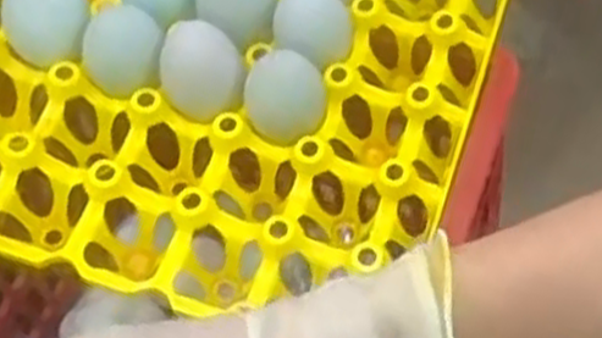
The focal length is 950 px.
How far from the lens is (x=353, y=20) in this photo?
1.831 feet

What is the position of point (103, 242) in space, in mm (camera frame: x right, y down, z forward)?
(-102, 37, 524)

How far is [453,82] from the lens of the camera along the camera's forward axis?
547mm

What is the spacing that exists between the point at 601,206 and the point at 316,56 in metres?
0.259

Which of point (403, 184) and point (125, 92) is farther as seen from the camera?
point (125, 92)

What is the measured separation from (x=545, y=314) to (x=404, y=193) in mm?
169

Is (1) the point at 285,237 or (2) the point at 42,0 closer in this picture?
(1) the point at 285,237

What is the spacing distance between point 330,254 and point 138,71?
15.7cm

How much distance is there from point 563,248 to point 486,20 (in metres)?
0.263

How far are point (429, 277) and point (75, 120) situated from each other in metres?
0.285

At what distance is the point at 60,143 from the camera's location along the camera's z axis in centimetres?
55.8

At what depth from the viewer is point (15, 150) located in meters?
0.527

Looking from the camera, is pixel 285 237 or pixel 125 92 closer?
pixel 285 237

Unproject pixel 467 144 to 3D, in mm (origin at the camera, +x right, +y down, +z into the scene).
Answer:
(91, -13, 518)

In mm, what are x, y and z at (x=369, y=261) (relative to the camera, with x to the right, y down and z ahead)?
(34, 46, 481)

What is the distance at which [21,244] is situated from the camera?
51.5 cm

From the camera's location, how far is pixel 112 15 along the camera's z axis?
1.797 ft

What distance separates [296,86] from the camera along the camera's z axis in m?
0.542

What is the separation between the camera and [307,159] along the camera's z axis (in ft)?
1.682

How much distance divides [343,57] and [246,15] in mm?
61

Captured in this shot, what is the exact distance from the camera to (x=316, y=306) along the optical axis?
33.2 cm
